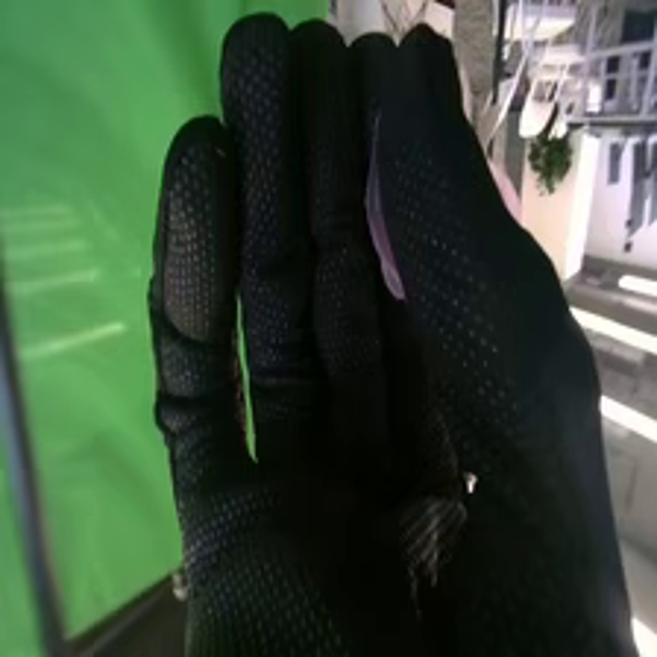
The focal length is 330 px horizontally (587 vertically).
> Find the depth of the surface at (7, 373).
approximately 27.7 cm
